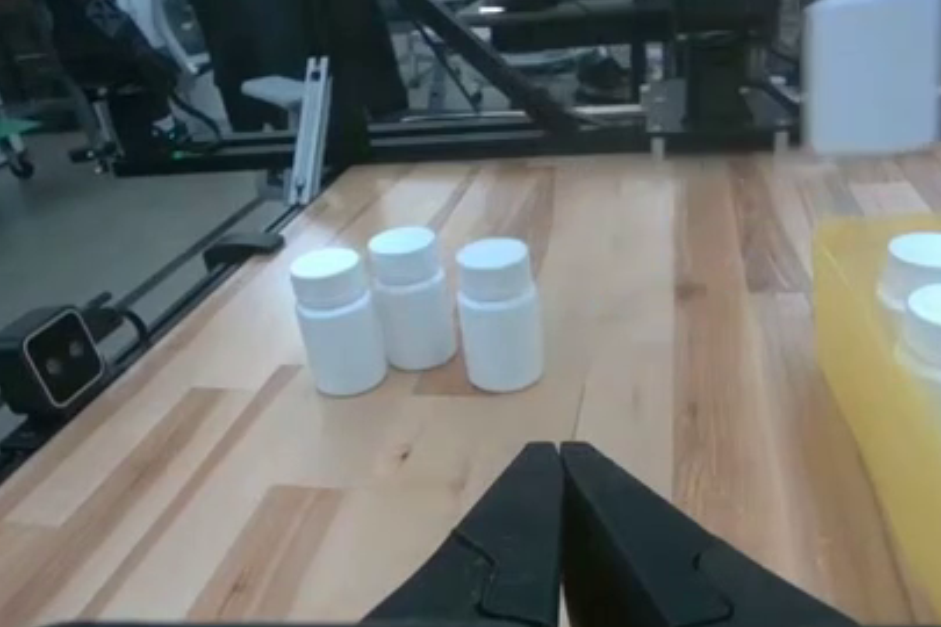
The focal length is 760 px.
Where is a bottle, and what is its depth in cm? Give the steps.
Position in the image: (331, 289)
Opposite edges: (323, 249), (355, 394)
Size in the image = sqrt((355 - 323)^2 + (394 - 249)^2) = 148 px
Actual size: about 7.7 cm
Distance = focal length * actual size / size in the image = 760 * 7.7 / 148 = 39.5 cm
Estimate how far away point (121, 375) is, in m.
0.446
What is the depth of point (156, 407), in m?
0.411
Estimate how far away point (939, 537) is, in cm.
23.5
